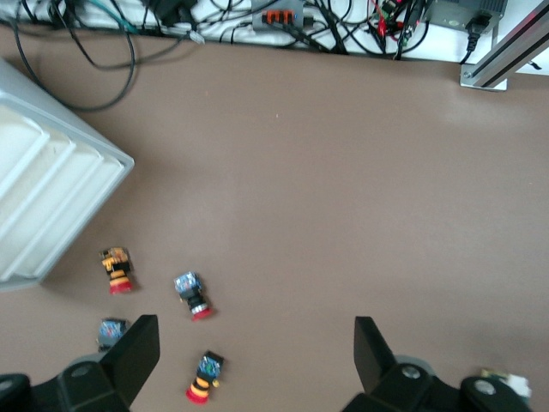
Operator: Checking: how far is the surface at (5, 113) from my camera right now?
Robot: 35.2 cm.
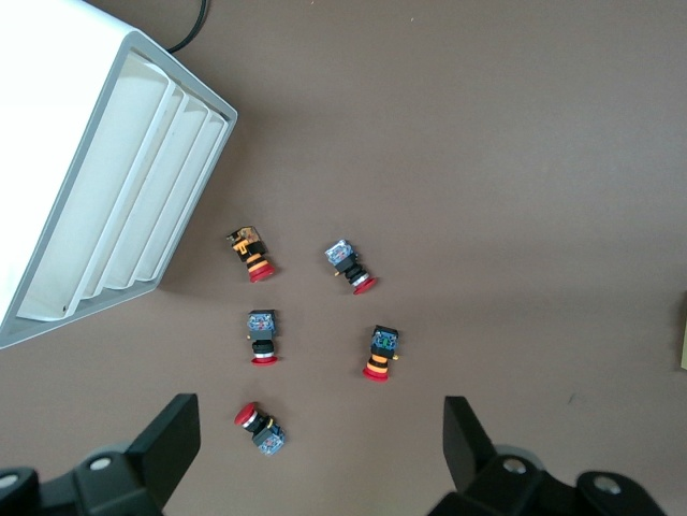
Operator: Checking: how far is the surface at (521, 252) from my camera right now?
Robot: 60.8 cm.
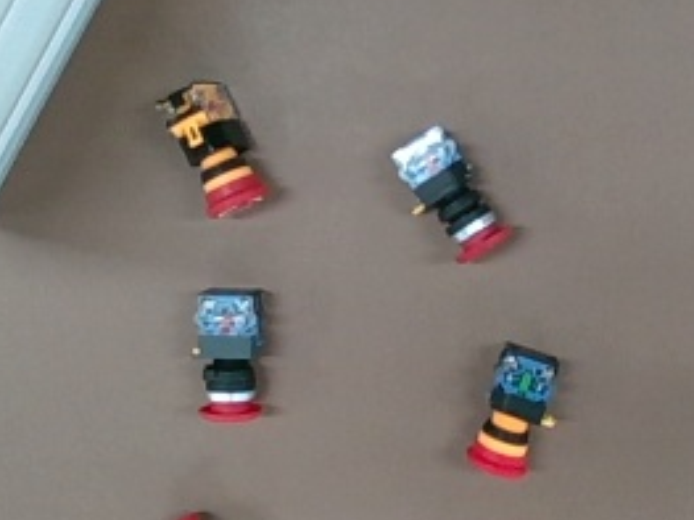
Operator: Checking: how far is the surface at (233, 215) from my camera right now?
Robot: 63.9 cm.
